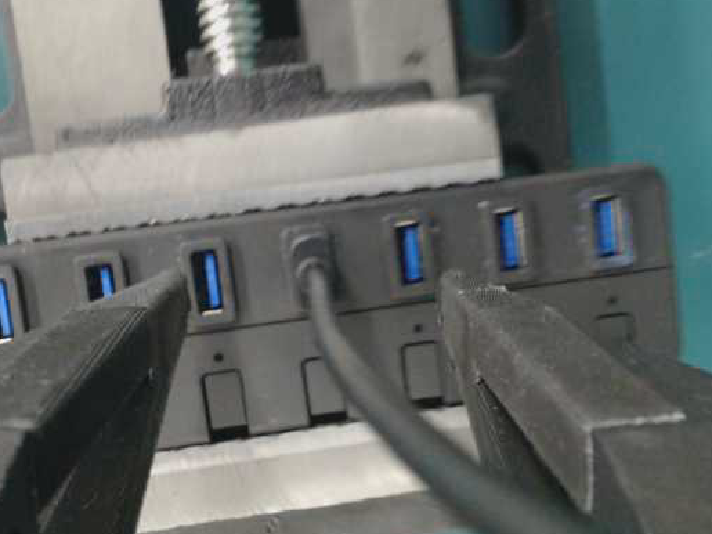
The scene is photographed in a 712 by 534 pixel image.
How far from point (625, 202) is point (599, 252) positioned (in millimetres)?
12

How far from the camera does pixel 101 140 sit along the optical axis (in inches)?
7.13

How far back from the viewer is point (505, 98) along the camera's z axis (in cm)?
23.1

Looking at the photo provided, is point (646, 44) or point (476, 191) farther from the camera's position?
point (646, 44)

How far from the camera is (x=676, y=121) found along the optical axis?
24.8 centimetres

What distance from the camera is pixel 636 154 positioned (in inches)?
9.72

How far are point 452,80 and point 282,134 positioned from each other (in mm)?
49

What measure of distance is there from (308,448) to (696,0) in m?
0.16

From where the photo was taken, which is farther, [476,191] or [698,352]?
[698,352]

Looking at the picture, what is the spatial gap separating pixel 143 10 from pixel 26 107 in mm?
34

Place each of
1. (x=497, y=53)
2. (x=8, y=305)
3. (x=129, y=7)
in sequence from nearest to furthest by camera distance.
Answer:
(x=8, y=305) → (x=129, y=7) → (x=497, y=53)

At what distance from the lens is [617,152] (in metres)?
0.25

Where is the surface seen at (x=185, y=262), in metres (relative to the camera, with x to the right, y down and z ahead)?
(-0.034, -0.001, 0.178)

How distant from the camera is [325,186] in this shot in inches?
7.23

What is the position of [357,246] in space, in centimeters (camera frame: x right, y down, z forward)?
(0.0, -0.4, 18.4)

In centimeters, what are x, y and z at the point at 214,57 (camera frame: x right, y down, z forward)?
(-3.0, -4.4, 19.0)

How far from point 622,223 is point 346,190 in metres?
0.06

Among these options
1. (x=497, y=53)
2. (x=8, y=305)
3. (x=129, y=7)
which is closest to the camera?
(x=8, y=305)

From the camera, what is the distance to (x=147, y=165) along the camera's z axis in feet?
0.59

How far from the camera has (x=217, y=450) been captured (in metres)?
0.18

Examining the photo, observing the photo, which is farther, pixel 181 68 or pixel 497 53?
pixel 497 53

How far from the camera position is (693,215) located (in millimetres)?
250

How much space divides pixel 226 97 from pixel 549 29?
9.3cm
